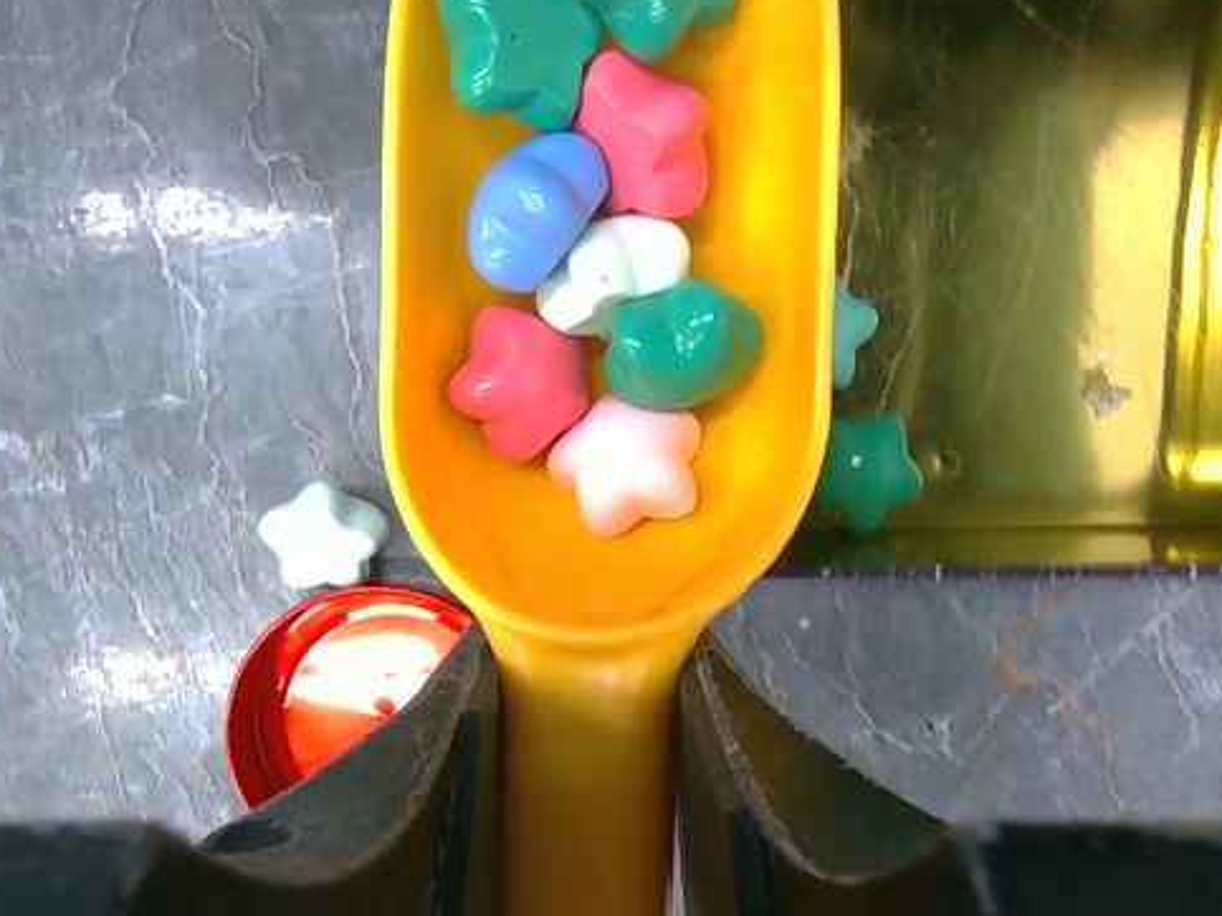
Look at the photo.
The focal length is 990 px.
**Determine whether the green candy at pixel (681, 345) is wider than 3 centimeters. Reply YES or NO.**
NO

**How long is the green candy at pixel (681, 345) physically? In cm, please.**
approximately 2.3 centimeters

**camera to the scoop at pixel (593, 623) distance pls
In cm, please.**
approximately 12.5 centimeters

